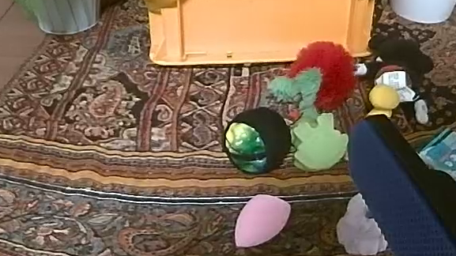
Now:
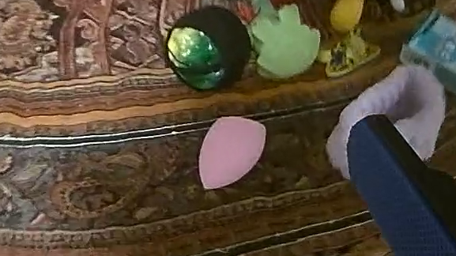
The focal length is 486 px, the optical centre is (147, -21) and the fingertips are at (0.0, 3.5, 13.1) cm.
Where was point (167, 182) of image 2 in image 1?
[209, 238]
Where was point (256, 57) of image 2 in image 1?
[294, 151]
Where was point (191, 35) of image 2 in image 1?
[244, 129]
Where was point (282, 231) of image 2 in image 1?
out of view
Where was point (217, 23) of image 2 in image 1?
[267, 121]
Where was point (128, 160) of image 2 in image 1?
[181, 218]
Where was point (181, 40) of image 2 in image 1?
[236, 132]
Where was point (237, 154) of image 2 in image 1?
[265, 223]
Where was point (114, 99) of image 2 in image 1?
[178, 171]
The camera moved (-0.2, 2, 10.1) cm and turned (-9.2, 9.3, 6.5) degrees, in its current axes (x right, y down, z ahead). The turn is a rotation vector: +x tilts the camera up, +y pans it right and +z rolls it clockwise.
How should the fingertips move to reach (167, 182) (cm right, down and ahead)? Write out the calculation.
Match in image 1: (209, 238)
Lens distortion: too large to triangulate
Depth ≈ 29.9 cm
Right of the camera ≈ 1.4 cm
Down from the camera ≈ 13.4 cm
From the fingertips = (right, down, depth) - fingertips = (1.4, 13.4, 29.9) - (0.0, 3.5, 13.1) = (1.4, 9.9, 16.8) cm
If I closed now, would that point be between the fingertips? no
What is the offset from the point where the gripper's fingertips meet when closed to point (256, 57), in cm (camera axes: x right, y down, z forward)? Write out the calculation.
Match in image 1: (294, 151)
Lens distortion: too large to triangulate
Depth ≈ 37.5 cm
Right of the camera ≈ 8.7 cm
Down from the camera ≈ 6.2 cm
From the fingertips = (right, down, depth) - fingertips = (8.7, 6.2, 37.5) - (0.0, 3.5, 13.1) = (8.7, 2.7, 24.4) cm
If I closed now, would that point be between the fingertips? no
